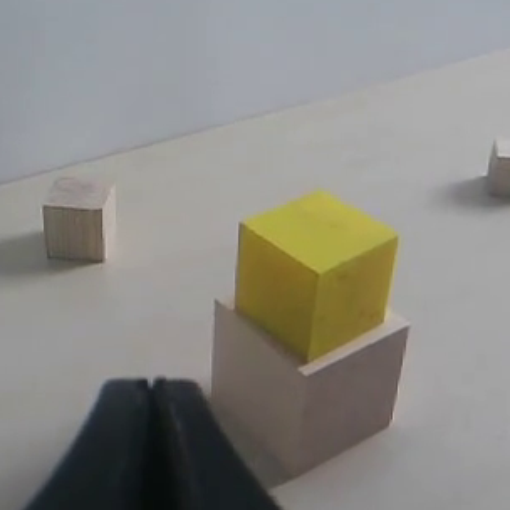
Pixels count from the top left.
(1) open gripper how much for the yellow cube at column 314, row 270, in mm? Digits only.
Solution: 93
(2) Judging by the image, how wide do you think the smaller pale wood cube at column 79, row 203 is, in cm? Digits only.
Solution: 5.6
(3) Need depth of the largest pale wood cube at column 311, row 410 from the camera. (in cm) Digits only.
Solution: 45.1
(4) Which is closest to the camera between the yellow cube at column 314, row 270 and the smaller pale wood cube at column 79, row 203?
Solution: yellow cube
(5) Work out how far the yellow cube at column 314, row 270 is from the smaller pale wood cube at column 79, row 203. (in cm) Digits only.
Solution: 27.7
